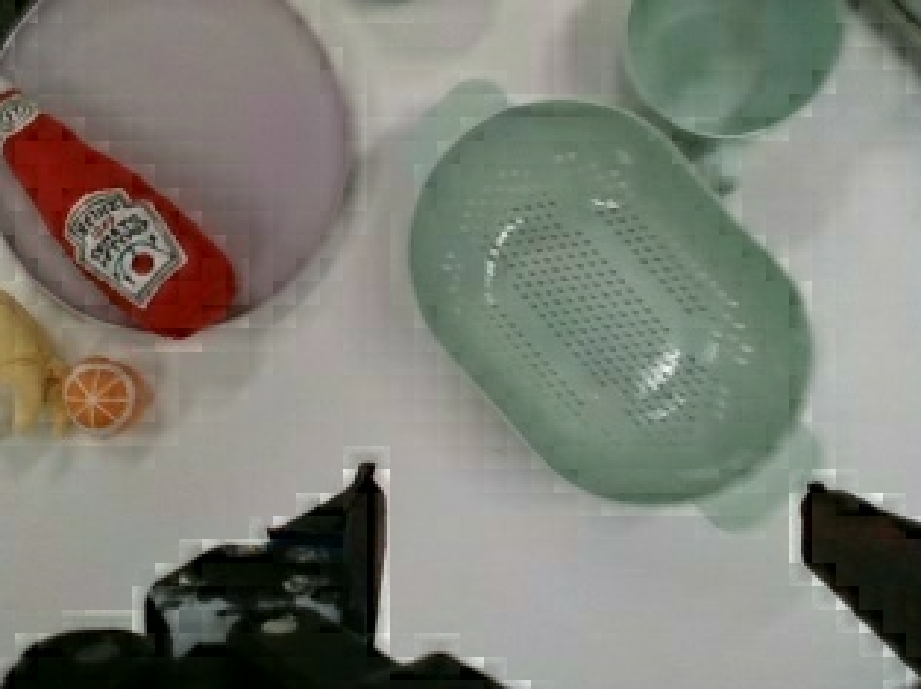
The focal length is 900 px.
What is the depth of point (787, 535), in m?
0.58
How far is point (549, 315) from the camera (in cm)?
53.2
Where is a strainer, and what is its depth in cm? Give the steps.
Location: (611, 300)
Endpoints: (462, 139), (755, 467)
Apparent size = √((755 − 462)² + (467 − 139)²) = 440 px
True size ≈ 25.3 cm
Depth = focal length × true size ÷ apparent size = 900 × 25.3 ÷ 440 = 51.8 cm
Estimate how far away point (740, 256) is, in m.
0.52
